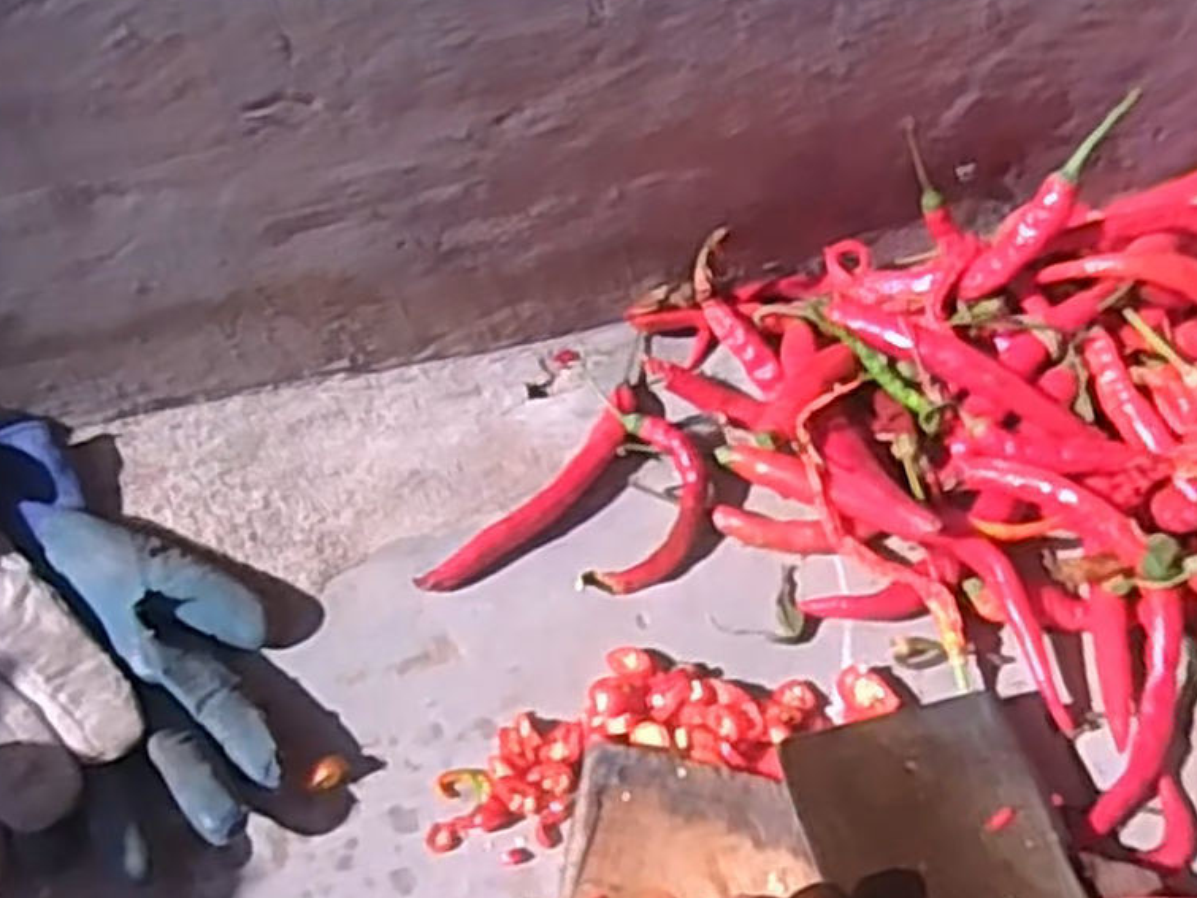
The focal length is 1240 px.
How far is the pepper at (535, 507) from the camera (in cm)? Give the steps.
Endpoints: (428, 592), (635, 396)
Physical size ≈ 13.5 cm
Size in the image = sqrt((635 - 428)^2 + (592 - 396)^2) = 285 px
Depth = focal length * physical size / size in the image = 1240 * 13.5 / 285 = 58.7 cm
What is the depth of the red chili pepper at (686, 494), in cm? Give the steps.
Endpoints: (669, 420), (621, 596)
Physical size ≈ 8.6 cm
Size in the image = sqrt((669 - 621)^2 + (596 - 420)^2) = 182 px
Depth = focal length * physical size / size in the image = 1240 * 8.6 / 182 = 58.6 cm
